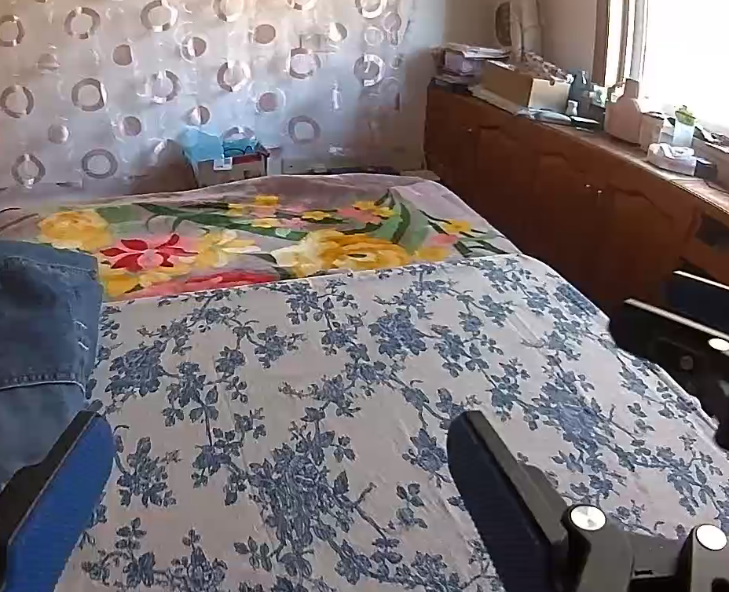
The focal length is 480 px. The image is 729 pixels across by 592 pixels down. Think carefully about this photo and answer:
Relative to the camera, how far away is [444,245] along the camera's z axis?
118.9 cm

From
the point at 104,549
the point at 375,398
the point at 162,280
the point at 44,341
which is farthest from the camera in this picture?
the point at 162,280

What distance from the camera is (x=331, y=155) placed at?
2.104m

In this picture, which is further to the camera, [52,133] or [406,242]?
[52,133]

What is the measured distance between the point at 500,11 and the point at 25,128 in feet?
7.203

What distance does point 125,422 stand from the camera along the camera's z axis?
0.984 feet

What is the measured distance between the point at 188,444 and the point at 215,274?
28.72 inches

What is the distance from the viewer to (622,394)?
0.372 m

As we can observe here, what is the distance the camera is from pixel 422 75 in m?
2.083

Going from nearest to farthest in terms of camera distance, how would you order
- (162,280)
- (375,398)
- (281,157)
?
(375,398)
(162,280)
(281,157)

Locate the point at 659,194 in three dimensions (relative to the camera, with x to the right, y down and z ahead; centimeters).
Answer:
(86.6, -28.2, 119.4)

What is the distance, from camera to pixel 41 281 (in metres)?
0.316

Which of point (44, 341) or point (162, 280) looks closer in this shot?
point (44, 341)

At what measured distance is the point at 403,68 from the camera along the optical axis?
203.4cm

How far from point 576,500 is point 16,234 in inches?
50.07

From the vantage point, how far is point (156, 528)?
0.777 feet

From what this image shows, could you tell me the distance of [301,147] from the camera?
2039 millimetres

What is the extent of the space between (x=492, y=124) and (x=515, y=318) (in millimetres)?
1570

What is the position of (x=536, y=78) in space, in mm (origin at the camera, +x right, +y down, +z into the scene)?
(673, -793, 1609)

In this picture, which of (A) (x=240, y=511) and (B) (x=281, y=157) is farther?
(B) (x=281, y=157)

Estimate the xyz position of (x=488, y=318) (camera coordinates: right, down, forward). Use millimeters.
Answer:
(118, 21, 452)

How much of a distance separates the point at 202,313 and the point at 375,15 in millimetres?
1903

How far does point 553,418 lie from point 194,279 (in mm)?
794
